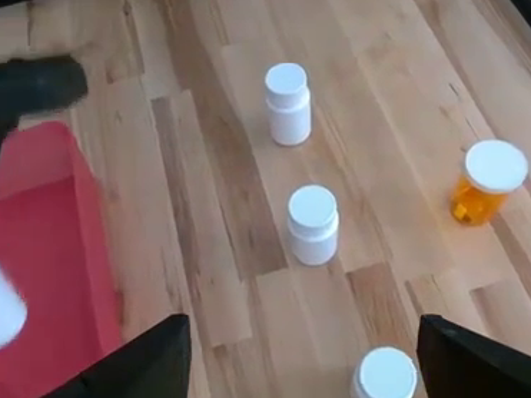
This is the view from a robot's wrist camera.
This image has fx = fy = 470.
Counting pixel columns from the left edge, does the white-capped bottle @ <311, 204> sit in a lower-numbered column than the white cap @ <495, 159>?
yes
Would the left arm have the shorter reach to the white cap @ <495, 159>, if arms stood at the photo's left and right edges?
no
